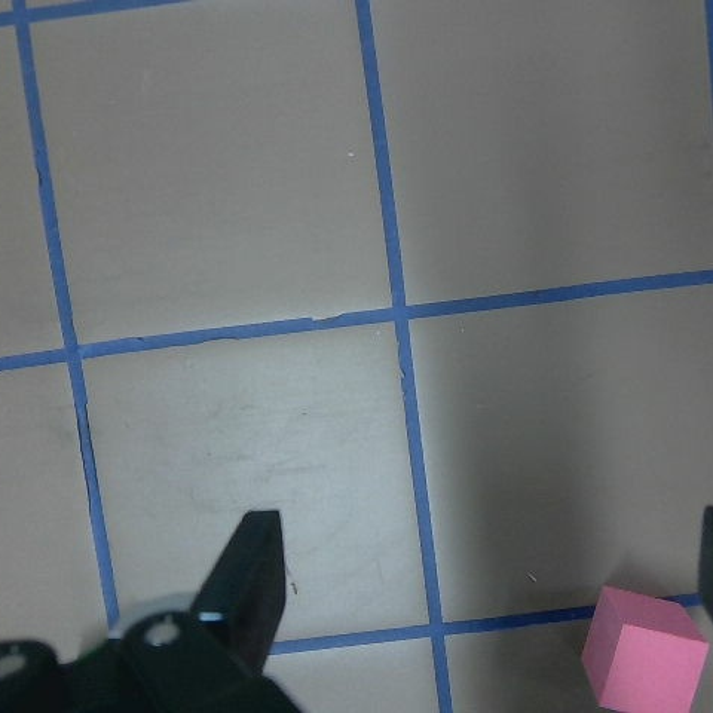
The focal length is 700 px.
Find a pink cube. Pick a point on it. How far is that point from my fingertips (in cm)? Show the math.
Where the fingertips would meet: at (491, 522), depth ≈ 15.9 cm
Pink cube: at (645, 646), depth ≈ 45.3 cm
Forward = object depth − fingertip depth = 45.3 − 15.9 = 29.4 cm
Right of the fingertips ≈ 12.2 cm
Down from the fingertips ≈ 15.2 cm
Total distance = √(forward² + right² + down²) = √(29.4² + 12.2² + 15.2²) = 35.3 cm
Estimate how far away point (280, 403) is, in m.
0.501
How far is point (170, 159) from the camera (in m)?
0.487
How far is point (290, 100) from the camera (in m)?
0.483
